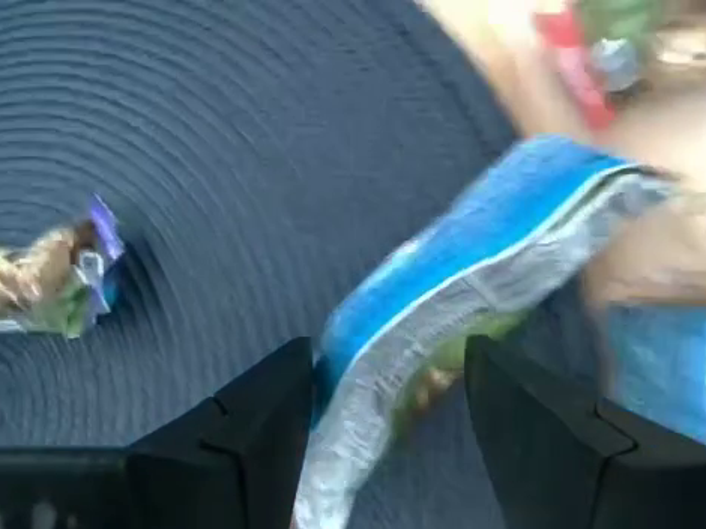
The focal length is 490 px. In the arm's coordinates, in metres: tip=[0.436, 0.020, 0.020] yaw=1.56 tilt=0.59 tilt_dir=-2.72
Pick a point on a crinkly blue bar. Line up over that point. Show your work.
Crinkly blue bar: pixel (464, 302)
Where the gripper would land: (392, 360)
Offset right in the picture ≈ 0.017 m
Offset up in the picture ≈ 0.011 m
Picture right, in the arm's axes = (cos(yaw), sin(yaw)) = (cos(1.56), sin(1.56)) = (0.011, 1.000)
Picture up, in the arm's axes = (-sin(yaw), cos(yaw)) = (-1.000, 0.011)
Move = offset right × picture right + offset up × picture up = 0.017 × (0.011, 1.000) + 0.011 × (-1.000, 0.011) = (-0.011, 0.017) m
Goal = tip + move = (0.436, 0.020) + (-0.011, 0.017) = (0.425, 0.037) m
Length of the move = √((-0.011)² + 0.017²) = 0.02025 m
Already lined up (within 0.02 m)? 0.02025 ≥ 0.02, so no
